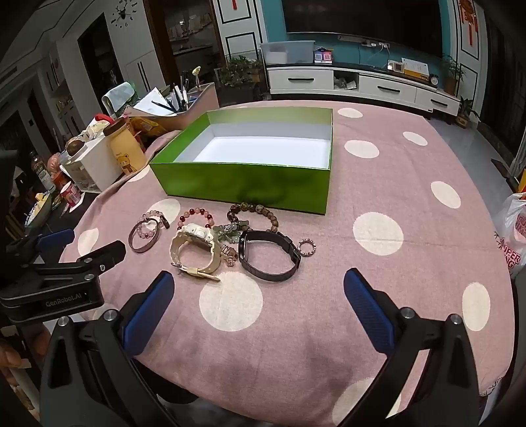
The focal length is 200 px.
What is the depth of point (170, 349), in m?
0.168
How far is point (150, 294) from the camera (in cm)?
7.6
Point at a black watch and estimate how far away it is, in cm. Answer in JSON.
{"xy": [285, 239], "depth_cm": 22.2}
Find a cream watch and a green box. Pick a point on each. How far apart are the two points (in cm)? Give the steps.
Cream watch: pixel (192, 233), depth ≈ 22.3 cm
Green box: pixel (285, 144), depth ≈ 38.5 cm
Difference across the image ≈ 20.5 cm
Depth difference = 38.5 − 22.3 = 16.2 cm
Total distance = √(difference across the image² + depth difference²) = √(20.5² + 16.2²) = 26.1 cm
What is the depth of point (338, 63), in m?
1.424
